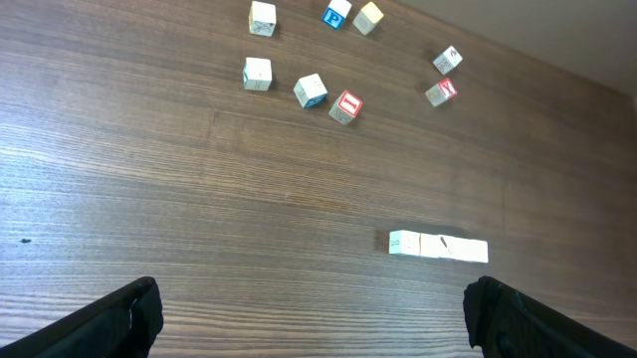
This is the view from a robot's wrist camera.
How far sideways must you move the gripper to be aligned with the blue-marked cube at (311,90), in inches? Format: JSON Count right as positive.
Answer:
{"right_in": -0.5}
How much lateral travel brings the tool tip in line with the wooden cube at (345,108), in inches? Format: JSON Count right as positive.
Answer:
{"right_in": 1.3}
Looking down the gripper's axis, how far ahead of the tips is the wooden cube at (345,108), in inches? Format: JSON
Answer:
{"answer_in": 14.3}
Please estimate how far the blue-marked cube at (311,90) lies ahead of the gripper tips along its pointing axis. I need it in inches. Format: JSON
Answer:
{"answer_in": 14.2}
